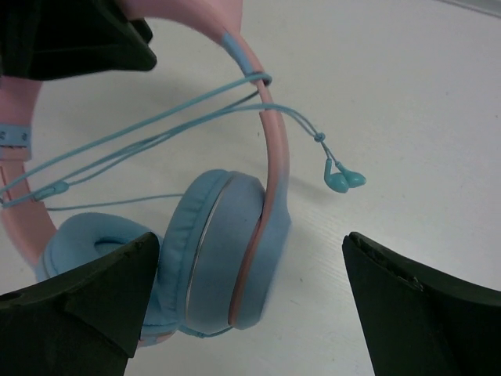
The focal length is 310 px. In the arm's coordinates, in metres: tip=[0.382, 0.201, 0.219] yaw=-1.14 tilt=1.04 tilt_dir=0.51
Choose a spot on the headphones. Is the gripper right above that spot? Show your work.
Headphones: at (223, 242)
Spot straight below the gripper: (250, 238)
Error right in the image ≈ -0.009 m
Error up in the image ≈ -0.003 m
Image right, in the arm's axes = (cos(yaw), sin(yaw)) = (cos(-1.14), sin(-1.14)) = (0.418, -0.909)
Image up, in the arm's axes = (-sin(yaw), cos(yaw)) = (0.909, 0.418)
Move = error right × image right + error up × image up = -0.009 × (0.418, -0.909) + (-0.003) × (0.909, 0.418) = (-0.006, 0.007) m
New position = tip + move = (0.382, 0.201) + (-0.006, 0.007) = (0.376, 0.208) m
Distance to move = √((-0.006)² + 0.007²) = 0.009 m
Lined up (within 0.02 m)? 0.009 < 0.02, so yes
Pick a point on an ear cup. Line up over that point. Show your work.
Ear cup: at (185, 230)
Spot straight below the gripper: (250, 238)
Error right in the image ≈ -0.024 m
Error up in the image ≈ 0.002 m
Image right, in the arm's axes = (cos(yaw), sin(yaw)) = (cos(-1.14), sin(-1.14)) = (0.418, -0.909)
Image up, in the arm's axes = (-sin(yaw), cos(yaw)) = (0.909, 0.418)
Move = error right × image right + error up × image up = -0.024 × (0.418, -0.909) + 0.002 × (0.909, 0.418) = (-0.008, 0.023) m
New position = tip + move = (0.382, 0.201) + (-0.008, 0.023) = (0.374, 0.224) m
Distance to move = √((-0.008)² + 0.023²) = 0.024 m
Lined up before moving (within 0.02 m)? 0.024 ≥ 0.02, so no
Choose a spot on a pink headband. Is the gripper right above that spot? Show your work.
Pink headband: at (30, 227)
Spot straight below the gripper: (250, 238)
Error right in the image ≈ -0.138 m
Error up in the image ≈ 0.009 m
Image right, in the arm's axes = (cos(yaw), sin(yaw)) = (cos(-1.14), sin(-1.14)) = (0.418, -0.909)
Image up, in the arm's axes = (-sin(yaw), cos(yaw)) = (0.909, 0.418)
Move = error right × image right + error up × image up = -0.138 × (0.418, -0.909) + 0.009 × (0.909, 0.418) = (-0.050, 0.129) m
New position = tip + move = (0.382, 0.201) + (-0.050, 0.129) = (0.332, 0.330) m
Distance to move = √((-0.050)² + 0.129²) = 0.138 m
Lined up (within 0.02 m)? 0.138 ≥ 0.02, so no
